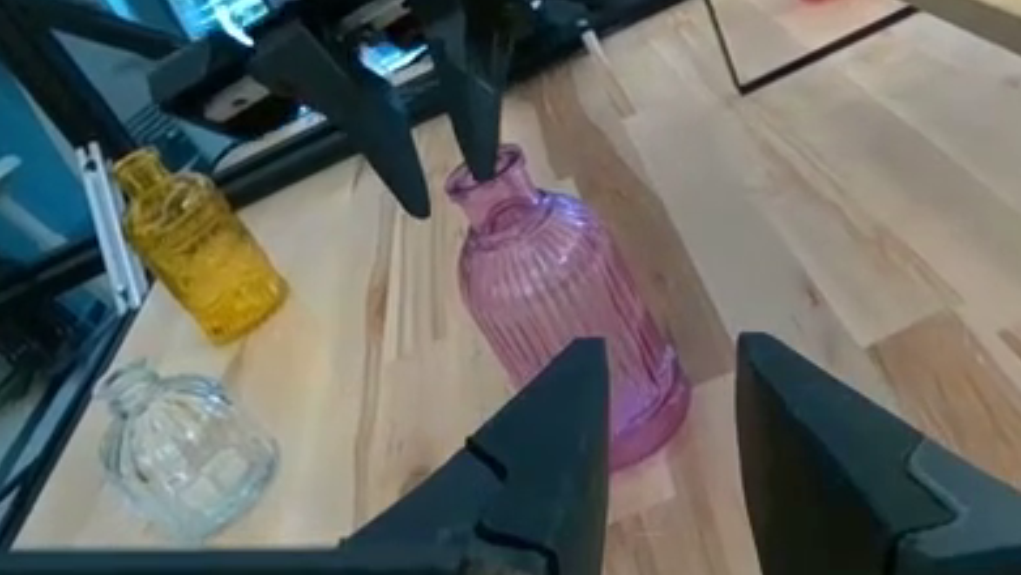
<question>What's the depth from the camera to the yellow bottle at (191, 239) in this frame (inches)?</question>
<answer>21.0in.</answer>
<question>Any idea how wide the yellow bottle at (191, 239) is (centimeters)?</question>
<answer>6.1cm.</answer>
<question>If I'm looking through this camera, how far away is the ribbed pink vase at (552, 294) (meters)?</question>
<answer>0.291m.</answer>
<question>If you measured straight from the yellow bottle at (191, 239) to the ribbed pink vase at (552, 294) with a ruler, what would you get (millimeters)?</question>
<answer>341mm.</answer>
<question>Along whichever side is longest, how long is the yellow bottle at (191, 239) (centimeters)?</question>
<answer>13.5cm.</answer>
